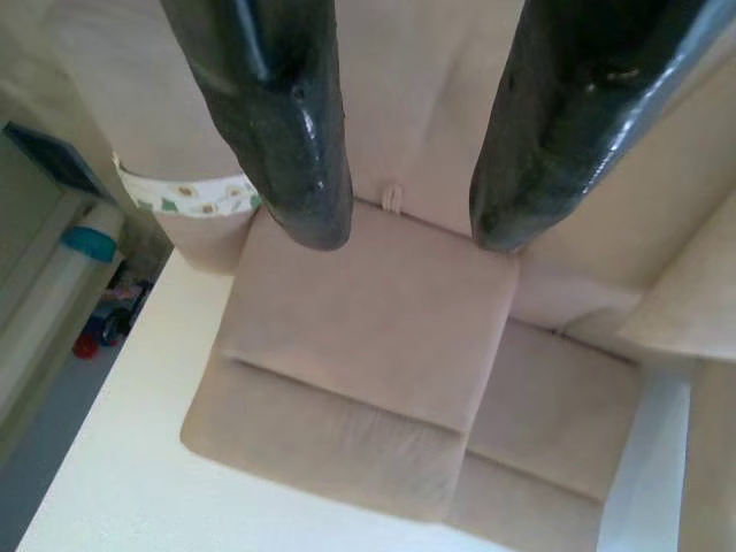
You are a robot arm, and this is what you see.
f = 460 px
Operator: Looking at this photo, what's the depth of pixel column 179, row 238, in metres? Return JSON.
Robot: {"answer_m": 1.002}
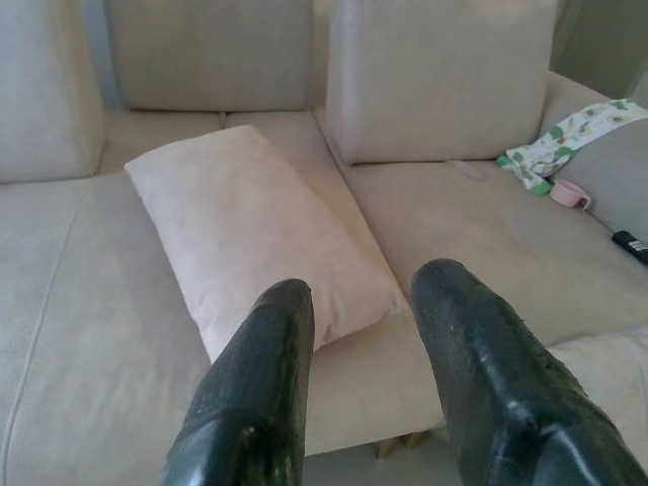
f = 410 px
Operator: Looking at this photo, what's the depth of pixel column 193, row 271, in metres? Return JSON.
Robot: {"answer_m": 0.572}
